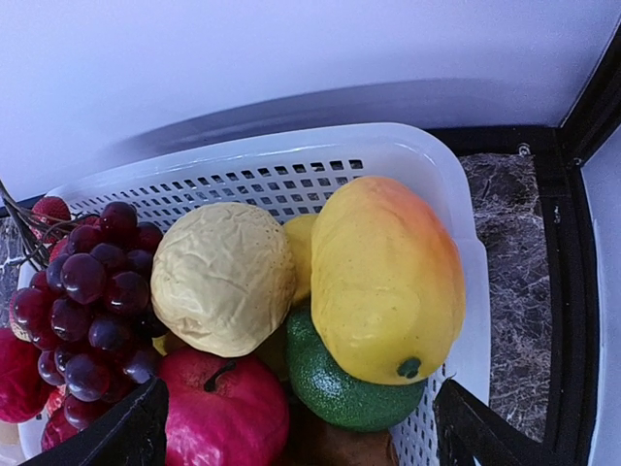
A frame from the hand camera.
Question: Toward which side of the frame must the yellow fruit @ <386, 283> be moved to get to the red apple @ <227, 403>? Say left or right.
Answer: left

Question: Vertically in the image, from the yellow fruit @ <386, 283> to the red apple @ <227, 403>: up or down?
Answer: down

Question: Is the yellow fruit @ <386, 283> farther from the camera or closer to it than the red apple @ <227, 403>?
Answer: closer

